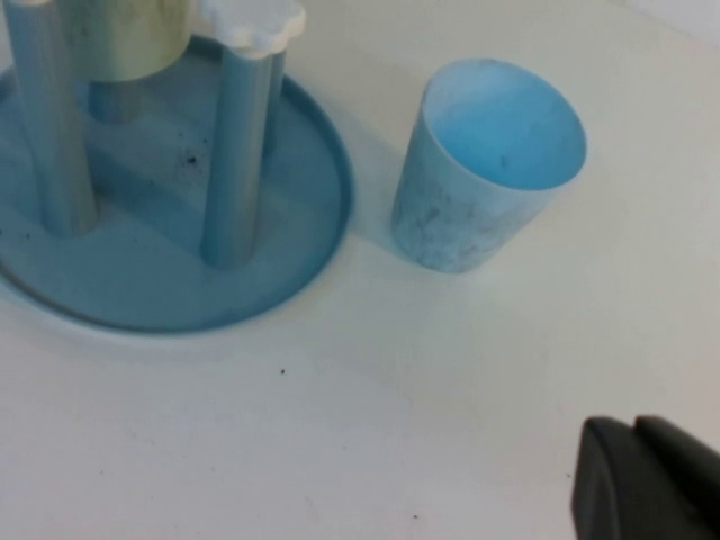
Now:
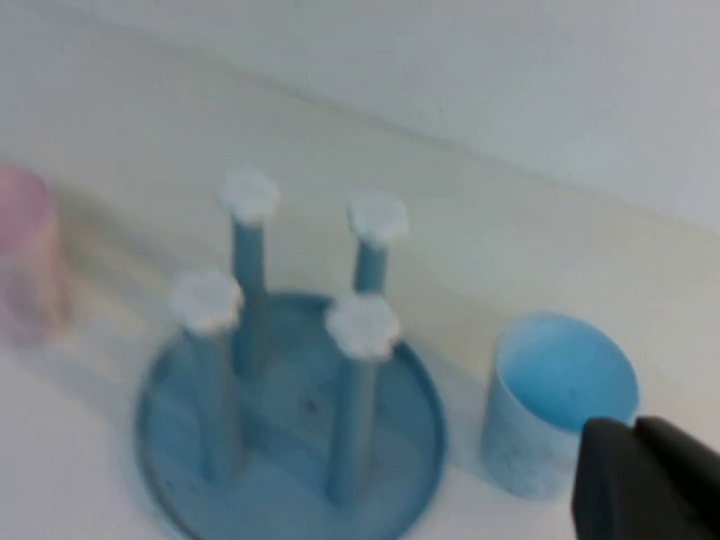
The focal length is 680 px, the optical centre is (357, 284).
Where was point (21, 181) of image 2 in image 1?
out of view
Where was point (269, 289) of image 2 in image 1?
hidden
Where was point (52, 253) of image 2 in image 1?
out of view
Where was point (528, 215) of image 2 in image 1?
out of view
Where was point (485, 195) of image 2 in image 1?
out of view
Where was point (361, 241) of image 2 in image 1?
out of view
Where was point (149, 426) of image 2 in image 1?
out of view
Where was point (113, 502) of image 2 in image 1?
out of view
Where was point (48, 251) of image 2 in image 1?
out of view
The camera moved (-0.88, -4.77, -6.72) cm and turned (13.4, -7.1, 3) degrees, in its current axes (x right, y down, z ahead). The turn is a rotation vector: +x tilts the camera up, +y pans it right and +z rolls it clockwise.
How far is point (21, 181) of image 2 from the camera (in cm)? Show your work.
Same point in image 1: out of view, so can't triangulate
Depth by eye ≈ 41.4 cm
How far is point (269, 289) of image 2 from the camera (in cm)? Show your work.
Same point in image 1: hidden, so can't triangulate
Depth by eye ≈ 49.7 cm
